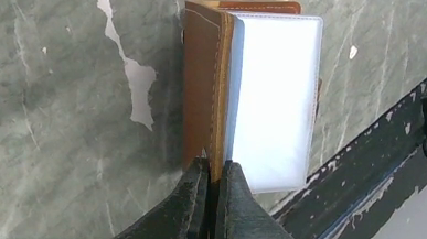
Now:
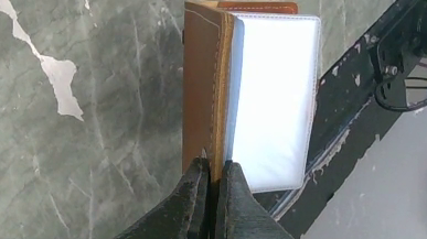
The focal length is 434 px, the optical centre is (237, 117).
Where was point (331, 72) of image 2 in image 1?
[385, 116]
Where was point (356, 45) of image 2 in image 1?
[412, 93]
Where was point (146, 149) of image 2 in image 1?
hidden
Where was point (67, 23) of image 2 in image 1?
[156, 29]
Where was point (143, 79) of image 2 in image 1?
hidden
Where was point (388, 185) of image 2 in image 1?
out of view
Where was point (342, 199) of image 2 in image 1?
out of view
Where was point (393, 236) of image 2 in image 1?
out of view
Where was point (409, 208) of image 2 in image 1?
out of view
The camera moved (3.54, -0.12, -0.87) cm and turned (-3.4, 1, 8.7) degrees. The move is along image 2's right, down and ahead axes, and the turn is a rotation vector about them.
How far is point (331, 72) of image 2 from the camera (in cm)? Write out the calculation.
In image 1: (385, 116)
Lens distortion: small
Without the rotation = (385, 116) rotated by (3.4, -1, -8.7) degrees = (373, 69)
Parallax in x = 373 − 331 = 42 px
Pixels from centre = 373 − 237 = 136 px
Depth = (focal length × move right − pixels from centre × move ahead) / parallax = (434 × 3.54 − 136 × (-0.87)) / 42 = (1536.36 − (-118.32)) / 42 = 1654.68 / 42 = 39.4 cm
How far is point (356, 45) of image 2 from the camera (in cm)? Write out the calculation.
In image 1: (412, 93)
Lens distortion: small
Without the rotation = (412, 93) rotated by (3.4, -1, -8.7) degrees = (397, 42)
Parallax in x = 397 − 356 = 41 px
Pixels from centre = 397 − 237 = 160 px
Depth = (focal length × move right − pixels from centre × move ahead) / parallax = (434 × 3.54 − 160 × (-0.87)) / 41 = (1536.36 − (-139.2)) / 41 = 1675.56 / 41 = 40.9 cm
